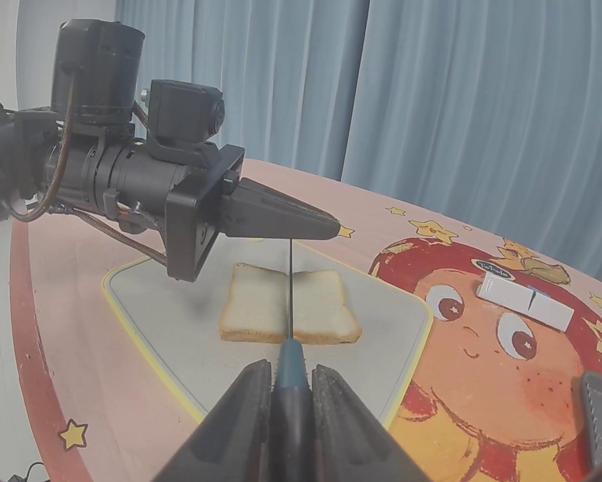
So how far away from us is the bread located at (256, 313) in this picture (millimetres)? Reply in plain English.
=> From the lens, the bread located at (256, 313) is about 173 millimetres away.
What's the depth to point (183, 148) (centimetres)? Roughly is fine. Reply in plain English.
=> The camera is separated from point (183, 148) by 13 centimetres.
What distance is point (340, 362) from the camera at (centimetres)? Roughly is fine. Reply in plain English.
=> From where the picture was taken, point (340, 362) is about 16 centimetres away.
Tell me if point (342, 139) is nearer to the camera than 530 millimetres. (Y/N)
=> N
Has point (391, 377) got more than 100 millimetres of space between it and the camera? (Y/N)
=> Y
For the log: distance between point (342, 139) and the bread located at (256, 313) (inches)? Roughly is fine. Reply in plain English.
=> Point (342, 139) and the bread located at (256, 313) are 40 inches apart.
